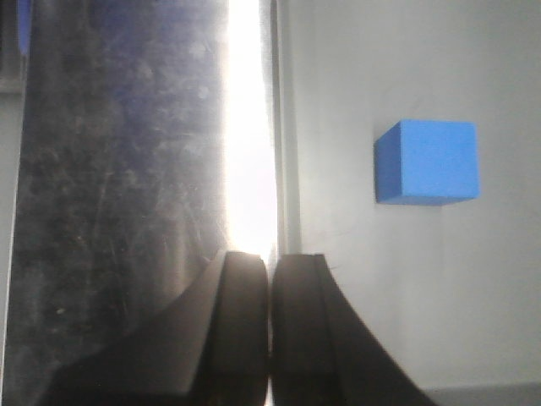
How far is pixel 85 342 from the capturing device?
0.209 m

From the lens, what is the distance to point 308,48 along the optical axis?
23.2cm

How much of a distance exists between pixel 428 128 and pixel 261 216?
0.096 meters

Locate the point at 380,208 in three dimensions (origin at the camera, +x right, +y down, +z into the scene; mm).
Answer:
(63, 12, 218)

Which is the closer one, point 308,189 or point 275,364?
point 275,364

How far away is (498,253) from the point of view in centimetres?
22.2

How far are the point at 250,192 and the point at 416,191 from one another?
0.289ft

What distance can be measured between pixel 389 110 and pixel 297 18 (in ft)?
0.239

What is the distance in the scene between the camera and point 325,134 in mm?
223

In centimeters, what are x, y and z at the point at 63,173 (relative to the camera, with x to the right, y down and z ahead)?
(-10.5, -0.6, 22.4)

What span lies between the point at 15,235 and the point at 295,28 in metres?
0.184

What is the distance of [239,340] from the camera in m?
0.076

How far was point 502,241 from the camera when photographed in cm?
22.4

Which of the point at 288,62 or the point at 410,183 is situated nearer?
the point at 410,183

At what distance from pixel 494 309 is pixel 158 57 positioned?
22.9 cm

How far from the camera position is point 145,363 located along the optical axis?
0.201ft

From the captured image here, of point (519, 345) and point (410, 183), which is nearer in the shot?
point (410, 183)

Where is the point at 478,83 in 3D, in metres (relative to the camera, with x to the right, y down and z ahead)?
(0.124, -0.058, 0.239)

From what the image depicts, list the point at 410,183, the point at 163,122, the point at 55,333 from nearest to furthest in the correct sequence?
the point at 410,183 < the point at 55,333 < the point at 163,122

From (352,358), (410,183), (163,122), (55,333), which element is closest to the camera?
(352,358)

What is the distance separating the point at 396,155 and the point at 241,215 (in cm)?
8.8

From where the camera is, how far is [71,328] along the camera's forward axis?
0.209 meters

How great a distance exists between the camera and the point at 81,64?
0.778 ft
